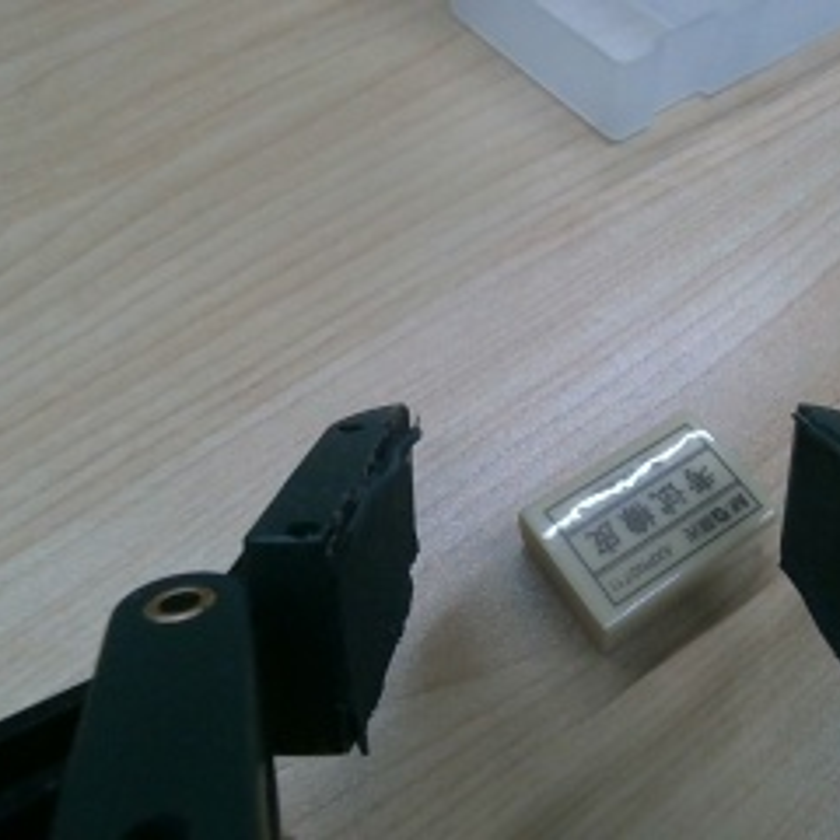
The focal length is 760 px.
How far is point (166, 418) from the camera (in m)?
0.139
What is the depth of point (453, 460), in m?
0.134
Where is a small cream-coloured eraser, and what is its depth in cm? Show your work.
Position in the image: (645, 523)
Edge pixels: (558, 586), (728, 456)
Apparent span = √((728 - 558)² + (586 - 456)²) = 214 px
Actual span ≈ 3.3 cm
Depth = focal length · actual span / apparent span = 760 · 3.3 / 214 = 11.7 cm
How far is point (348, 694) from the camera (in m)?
0.073
